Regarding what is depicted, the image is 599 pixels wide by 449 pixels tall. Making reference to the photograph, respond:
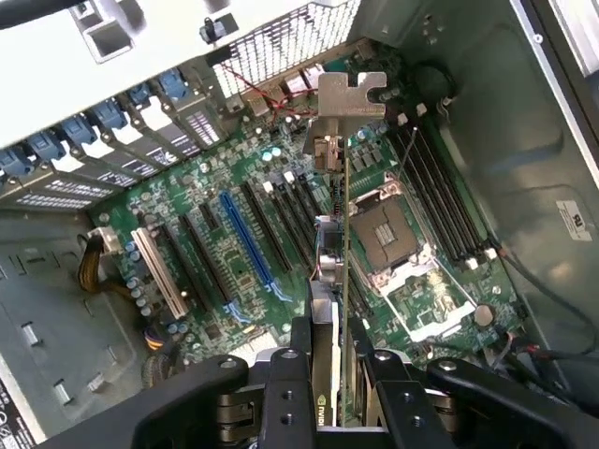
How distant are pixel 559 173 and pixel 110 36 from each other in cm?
36.6

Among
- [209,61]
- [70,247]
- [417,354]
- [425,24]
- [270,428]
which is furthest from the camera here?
[417,354]

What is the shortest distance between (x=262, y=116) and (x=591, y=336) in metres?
0.321

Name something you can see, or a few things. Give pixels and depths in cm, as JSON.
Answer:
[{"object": "thin gpu", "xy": [339, 247], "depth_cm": 15.9}, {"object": "green motherboard", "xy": [226, 235], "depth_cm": 33.6}]

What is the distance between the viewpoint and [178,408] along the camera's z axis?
0.084 meters

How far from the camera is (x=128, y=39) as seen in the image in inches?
12.98

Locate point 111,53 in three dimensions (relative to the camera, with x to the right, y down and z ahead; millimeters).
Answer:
(-159, -149, 310)

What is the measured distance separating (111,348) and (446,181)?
31.9 centimetres

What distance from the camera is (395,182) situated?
1.122ft

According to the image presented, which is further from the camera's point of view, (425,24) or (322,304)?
(425,24)

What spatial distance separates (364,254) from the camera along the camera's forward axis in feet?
1.124

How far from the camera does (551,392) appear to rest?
1.132ft

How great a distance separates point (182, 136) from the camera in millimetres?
272

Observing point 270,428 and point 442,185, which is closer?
point 270,428

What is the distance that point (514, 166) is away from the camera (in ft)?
0.900

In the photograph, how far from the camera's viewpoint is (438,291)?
13.66 inches

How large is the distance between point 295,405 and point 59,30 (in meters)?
0.414

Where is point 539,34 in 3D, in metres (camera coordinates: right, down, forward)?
(0.131, -0.106, 0.198)
